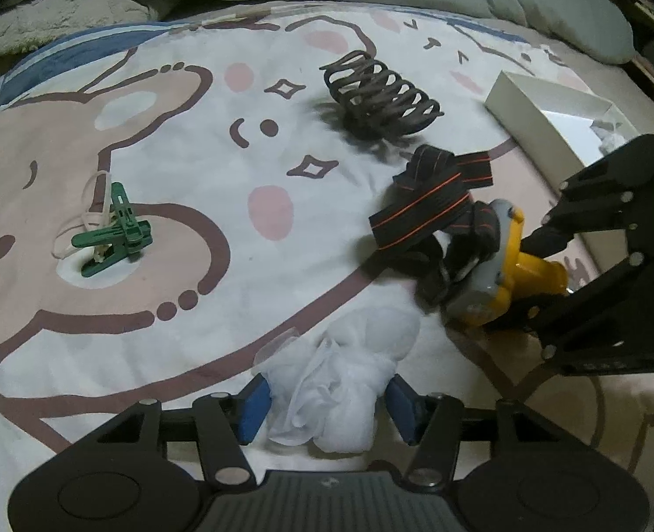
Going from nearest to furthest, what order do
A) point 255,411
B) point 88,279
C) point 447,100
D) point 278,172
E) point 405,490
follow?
point 405,490 → point 255,411 → point 88,279 → point 278,172 → point 447,100

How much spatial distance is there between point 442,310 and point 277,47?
0.310 m

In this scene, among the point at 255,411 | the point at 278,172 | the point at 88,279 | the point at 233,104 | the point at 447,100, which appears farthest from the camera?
the point at 447,100

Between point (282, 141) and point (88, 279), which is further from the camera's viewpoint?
point (282, 141)

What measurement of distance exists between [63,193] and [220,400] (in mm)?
227

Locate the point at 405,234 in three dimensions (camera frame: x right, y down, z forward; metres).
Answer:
(0.042, -0.017, 0.172)

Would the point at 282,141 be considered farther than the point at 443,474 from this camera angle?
Yes

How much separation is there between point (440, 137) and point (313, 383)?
239mm

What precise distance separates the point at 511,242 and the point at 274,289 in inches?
5.38

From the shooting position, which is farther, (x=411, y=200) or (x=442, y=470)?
(x=411, y=200)

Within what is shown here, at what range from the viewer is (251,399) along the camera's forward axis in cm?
11.3

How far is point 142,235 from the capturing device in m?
0.179

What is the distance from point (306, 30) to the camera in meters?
0.307

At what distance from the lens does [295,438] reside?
0.410ft

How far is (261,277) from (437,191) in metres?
0.109

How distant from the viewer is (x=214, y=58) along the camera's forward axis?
283mm

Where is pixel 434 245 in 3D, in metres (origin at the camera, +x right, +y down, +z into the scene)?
(0.061, -0.012, 0.180)

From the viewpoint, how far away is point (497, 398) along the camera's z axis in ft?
0.532

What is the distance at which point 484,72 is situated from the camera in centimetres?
35.1

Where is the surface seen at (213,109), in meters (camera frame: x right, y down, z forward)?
(-0.099, -0.141, 0.255)

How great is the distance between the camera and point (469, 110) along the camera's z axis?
0.300m

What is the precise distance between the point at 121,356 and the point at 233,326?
0.222 feet

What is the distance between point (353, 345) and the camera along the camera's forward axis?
5.66 inches
